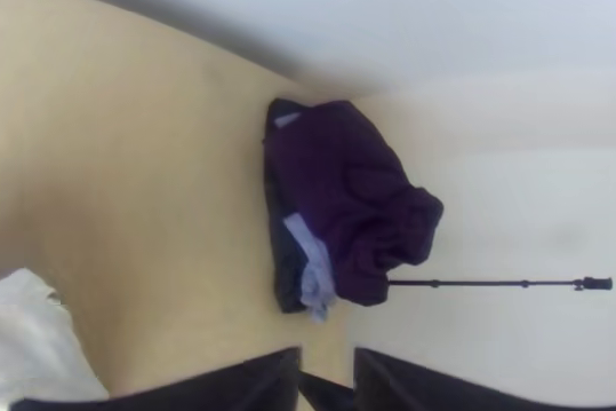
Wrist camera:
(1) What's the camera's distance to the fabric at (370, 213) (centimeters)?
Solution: 51.6
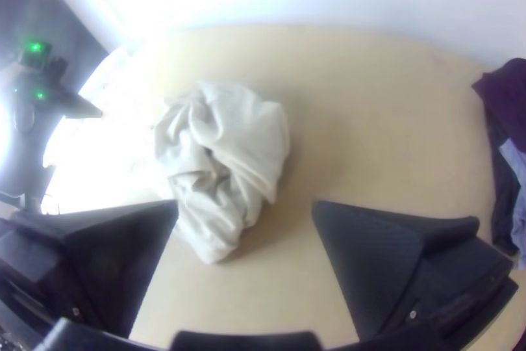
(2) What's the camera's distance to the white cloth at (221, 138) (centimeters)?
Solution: 22.9
